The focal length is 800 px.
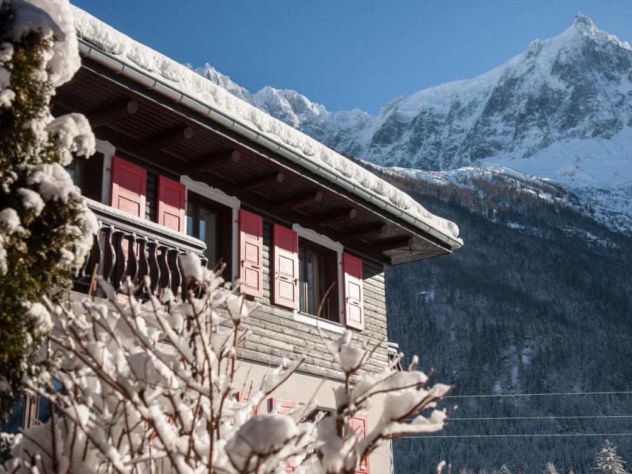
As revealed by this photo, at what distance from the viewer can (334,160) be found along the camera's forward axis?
960cm

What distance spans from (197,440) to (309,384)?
6.76 metres

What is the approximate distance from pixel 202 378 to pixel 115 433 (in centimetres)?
78

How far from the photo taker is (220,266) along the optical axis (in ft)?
30.5

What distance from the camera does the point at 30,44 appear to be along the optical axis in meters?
3.96

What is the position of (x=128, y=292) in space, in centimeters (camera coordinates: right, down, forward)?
(-78, 23, 338)

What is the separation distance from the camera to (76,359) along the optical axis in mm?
3671

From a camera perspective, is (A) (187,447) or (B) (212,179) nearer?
(A) (187,447)

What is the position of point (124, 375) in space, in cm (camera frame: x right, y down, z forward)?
(-73, 53, 310)

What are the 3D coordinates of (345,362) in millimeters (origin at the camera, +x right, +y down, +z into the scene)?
(97, 408, 2605)

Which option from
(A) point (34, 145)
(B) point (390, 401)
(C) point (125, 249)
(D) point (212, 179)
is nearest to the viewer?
(B) point (390, 401)

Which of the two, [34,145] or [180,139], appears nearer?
[34,145]

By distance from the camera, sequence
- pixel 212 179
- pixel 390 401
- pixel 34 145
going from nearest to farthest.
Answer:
1. pixel 390 401
2. pixel 34 145
3. pixel 212 179

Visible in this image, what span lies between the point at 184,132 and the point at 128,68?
1.23 meters

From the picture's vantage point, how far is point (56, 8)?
14.0 feet

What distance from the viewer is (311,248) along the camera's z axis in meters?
11.0

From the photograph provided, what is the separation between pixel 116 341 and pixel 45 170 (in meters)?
0.97

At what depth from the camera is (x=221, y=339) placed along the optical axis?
3505 mm

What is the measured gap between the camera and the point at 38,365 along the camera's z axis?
12.2 feet

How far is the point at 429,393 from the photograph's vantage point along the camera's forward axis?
2.84m

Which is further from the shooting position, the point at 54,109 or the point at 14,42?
the point at 54,109

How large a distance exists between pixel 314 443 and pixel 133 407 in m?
0.77

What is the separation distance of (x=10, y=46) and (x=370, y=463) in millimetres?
8488
